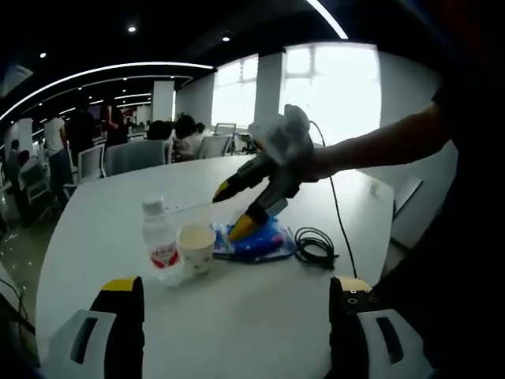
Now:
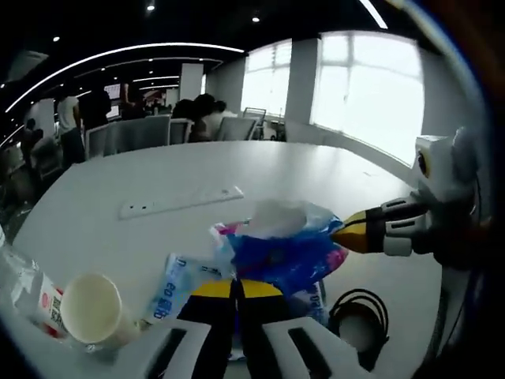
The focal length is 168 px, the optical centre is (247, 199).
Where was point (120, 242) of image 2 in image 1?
[171, 226]
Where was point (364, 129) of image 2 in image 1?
[326, 132]
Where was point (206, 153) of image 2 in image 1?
[202, 168]
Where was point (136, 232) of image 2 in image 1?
[180, 219]
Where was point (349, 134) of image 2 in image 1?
[313, 139]
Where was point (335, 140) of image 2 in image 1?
hidden
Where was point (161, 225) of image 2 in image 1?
[196, 213]
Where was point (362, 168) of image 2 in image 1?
hidden
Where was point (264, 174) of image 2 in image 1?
hidden
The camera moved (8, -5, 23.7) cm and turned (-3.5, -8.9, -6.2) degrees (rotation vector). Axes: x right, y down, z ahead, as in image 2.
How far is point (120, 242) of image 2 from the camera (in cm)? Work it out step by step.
In image 1: (171, 226)
Lens distortion: too large to triangulate
Depth ≈ 23.2 cm
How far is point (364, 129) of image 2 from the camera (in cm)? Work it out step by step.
In image 1: (326, 132)
Lens distortion: too large to triangulate
Depth ≈ 165.4 cm
